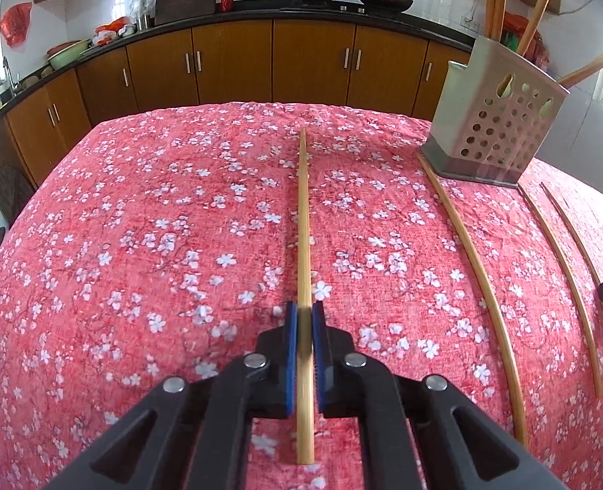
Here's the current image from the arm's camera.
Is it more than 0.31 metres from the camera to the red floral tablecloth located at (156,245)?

Nope

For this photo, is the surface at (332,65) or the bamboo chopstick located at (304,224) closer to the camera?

The bamboo chopstick located at (304,224) sits closer.

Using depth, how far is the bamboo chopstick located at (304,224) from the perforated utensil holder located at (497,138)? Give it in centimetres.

Looks like 20.4 centimetres.

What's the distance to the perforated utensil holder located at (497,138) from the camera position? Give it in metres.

Estimated at 0.182 metres.

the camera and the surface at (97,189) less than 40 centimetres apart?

Yep

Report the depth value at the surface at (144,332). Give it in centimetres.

It's roughly 11.5 centimetres from the lens.

